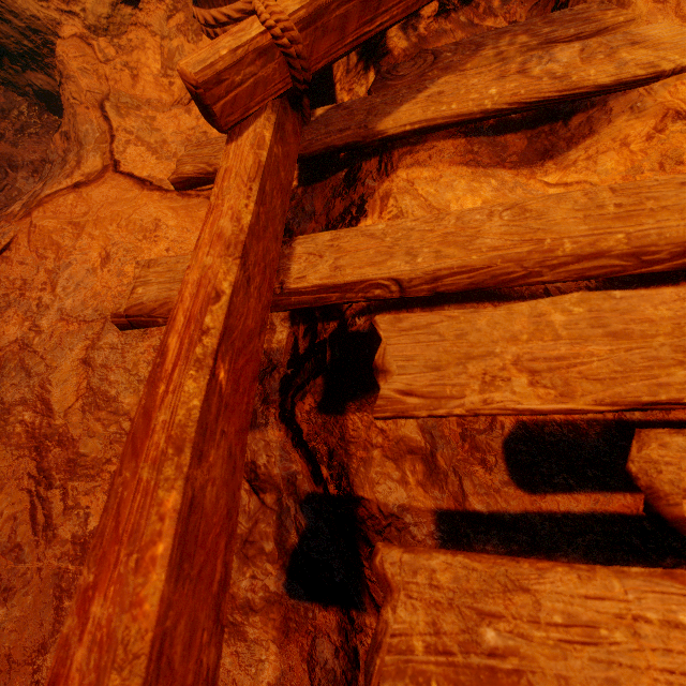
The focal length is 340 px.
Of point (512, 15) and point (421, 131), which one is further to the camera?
point (512, 15)

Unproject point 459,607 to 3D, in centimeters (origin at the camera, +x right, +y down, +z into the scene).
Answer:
(18, 41, 53)

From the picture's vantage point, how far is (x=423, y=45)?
1.41 m

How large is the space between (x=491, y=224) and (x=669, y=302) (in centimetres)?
40

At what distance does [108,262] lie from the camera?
1702 mm

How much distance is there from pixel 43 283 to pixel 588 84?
2434 millimetres

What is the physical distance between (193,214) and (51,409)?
110 cm

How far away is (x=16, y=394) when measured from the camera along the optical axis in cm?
146

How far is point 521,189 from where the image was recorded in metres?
1.21

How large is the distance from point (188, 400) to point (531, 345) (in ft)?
2.20

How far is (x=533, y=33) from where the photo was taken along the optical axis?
1.25 meters

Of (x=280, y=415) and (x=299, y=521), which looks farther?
(x=280, y=415)

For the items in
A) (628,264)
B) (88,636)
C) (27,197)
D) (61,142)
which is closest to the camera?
(88,636)

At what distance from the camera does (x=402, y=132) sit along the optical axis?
3.98 ft

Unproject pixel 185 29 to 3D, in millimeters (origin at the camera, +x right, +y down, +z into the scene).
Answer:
(-1014, -2025, 2215)

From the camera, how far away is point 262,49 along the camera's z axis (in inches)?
39.0

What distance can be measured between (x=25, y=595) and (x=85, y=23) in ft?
9.91

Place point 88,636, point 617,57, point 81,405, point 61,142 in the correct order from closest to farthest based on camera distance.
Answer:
point 88,636
point 617,57
point 81,405
point 61,142

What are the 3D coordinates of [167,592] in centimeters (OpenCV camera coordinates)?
(-25, 35, 48)

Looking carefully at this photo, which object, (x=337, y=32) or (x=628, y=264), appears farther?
(x=337, y=32)

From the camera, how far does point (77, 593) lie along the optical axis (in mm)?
509

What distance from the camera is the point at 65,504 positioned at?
4.16ft

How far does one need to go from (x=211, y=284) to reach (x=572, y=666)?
0.86m
